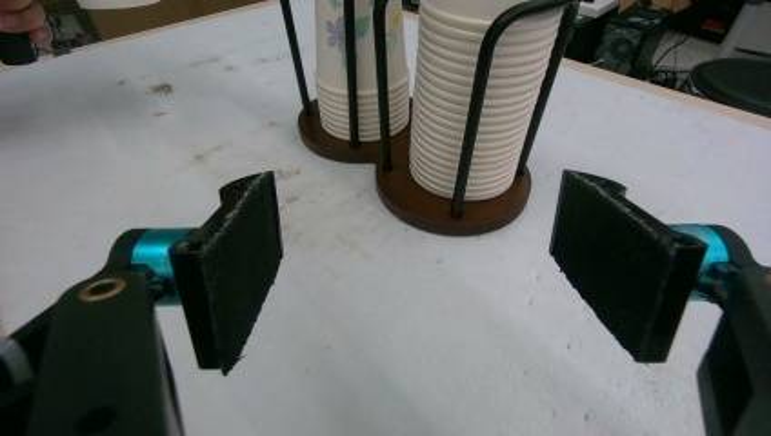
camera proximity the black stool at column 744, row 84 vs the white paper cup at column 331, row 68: white paper cup
